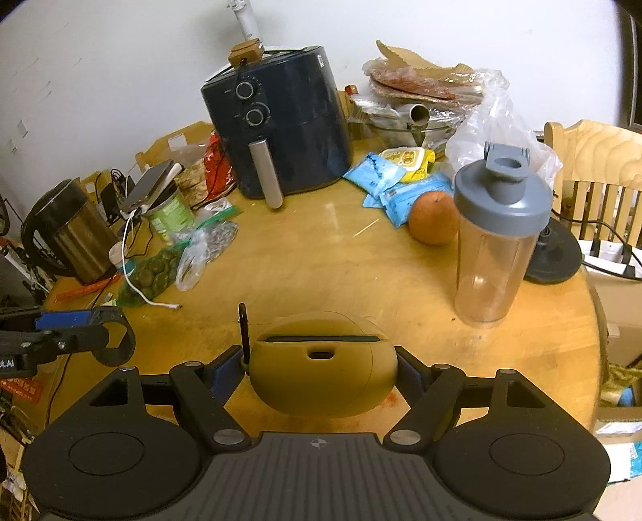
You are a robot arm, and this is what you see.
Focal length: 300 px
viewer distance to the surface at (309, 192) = 60.9 cm.
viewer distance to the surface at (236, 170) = 59.4 cm.
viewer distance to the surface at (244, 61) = 43.0 cm.
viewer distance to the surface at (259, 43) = 42.9 cm.
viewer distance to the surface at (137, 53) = 67.0 cm.
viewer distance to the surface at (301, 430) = 29.2 cm.
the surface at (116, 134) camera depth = 88.9 cm.
